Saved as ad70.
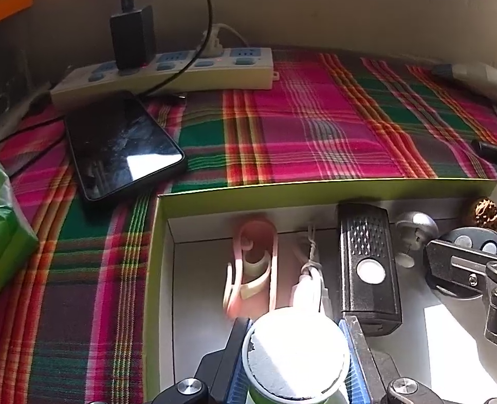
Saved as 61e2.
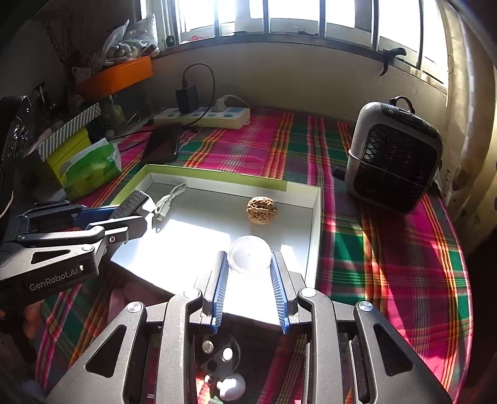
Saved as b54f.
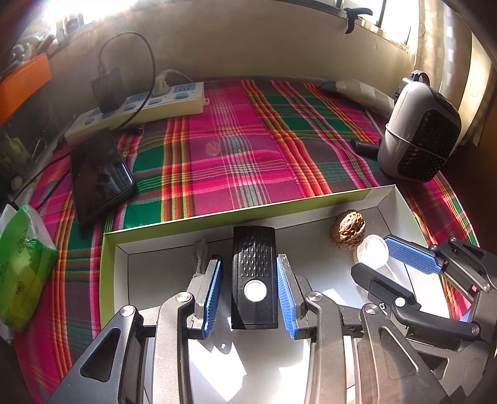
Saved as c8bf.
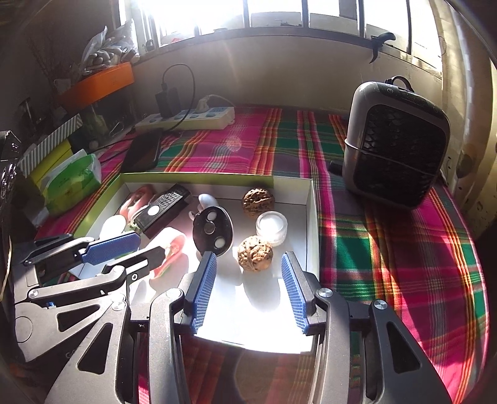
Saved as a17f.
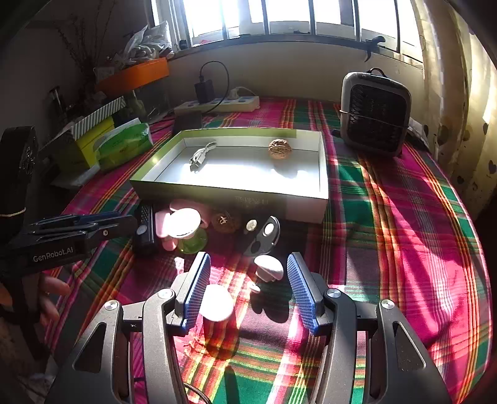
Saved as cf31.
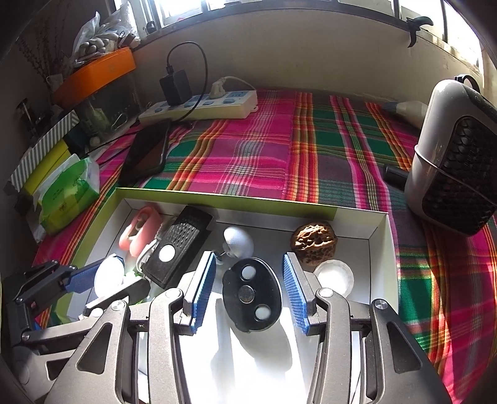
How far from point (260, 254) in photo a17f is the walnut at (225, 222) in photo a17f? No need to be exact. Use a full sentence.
The estimated distance from point (260, 254) in photo a17f to the walnut at (225, 222) in photo a17f is 44 mm.
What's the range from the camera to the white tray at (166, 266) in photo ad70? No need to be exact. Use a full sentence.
The white tray at (166, 266) in photo ad70 sits 142 mm from the camera.
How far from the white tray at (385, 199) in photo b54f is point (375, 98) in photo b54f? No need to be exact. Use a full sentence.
From point (375, 98) in photo b54f to the white tray at (385, 199) in photo b54f it is 271 mm.
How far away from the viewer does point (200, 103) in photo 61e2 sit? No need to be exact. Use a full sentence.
Point (200, 103) in photo 61e2 appears at a camera distance of 514 mm.
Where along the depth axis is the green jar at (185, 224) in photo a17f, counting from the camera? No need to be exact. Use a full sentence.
From where the picture was taken, the green jar at (185, 224) in photo a17f is about 165 mm away.
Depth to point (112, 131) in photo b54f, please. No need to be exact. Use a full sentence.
Along the camera's viewing axis, point (112, 131) in photo b54f is 217 mm out.
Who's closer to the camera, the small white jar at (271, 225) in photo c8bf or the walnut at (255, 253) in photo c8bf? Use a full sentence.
Out of the small white jar at (271, 225) in photo c8bf and the walnut at (255, 253) in photo c8bf, closest to the camera is the walnut.
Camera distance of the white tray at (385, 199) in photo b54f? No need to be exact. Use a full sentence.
The estimated depth of the white tray at (385, 199) in photo b54f from the camera is 153 mm.
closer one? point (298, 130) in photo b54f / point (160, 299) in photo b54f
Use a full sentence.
Of point (298, 130) in photo b54f and point (160, 299) in photo b54f, the shallower in depth is point (160, 299) in photo b54f.
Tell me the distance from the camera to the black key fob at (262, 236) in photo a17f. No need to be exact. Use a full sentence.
The camera sees the black key fob at (262, 236) in photo a17f at a depth of 159 mm.
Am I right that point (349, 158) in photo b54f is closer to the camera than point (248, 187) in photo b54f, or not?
nope
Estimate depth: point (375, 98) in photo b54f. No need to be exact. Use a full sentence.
Point (375, 98) in photo b54f has a depth from the camera of 269 mm.
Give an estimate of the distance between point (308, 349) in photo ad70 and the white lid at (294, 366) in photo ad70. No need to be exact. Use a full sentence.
The distance separating point (308, 349) in photo ad70 and the white lid at (294, 366) in photo ad70 is roughly 7 mm.
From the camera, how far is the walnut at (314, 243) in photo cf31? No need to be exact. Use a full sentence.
From the lens, the walnut at (314, 243) in photo cf31 is about 111 mm away.
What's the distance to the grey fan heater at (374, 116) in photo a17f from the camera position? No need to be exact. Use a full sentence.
Looking through the camera, the grey fan heater at (374, 116) in photo a17f is about 221 mm away.
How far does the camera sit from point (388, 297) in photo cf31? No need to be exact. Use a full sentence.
From the look of it, point (388, 297) in photo cf31 is 78 mm from the camera.
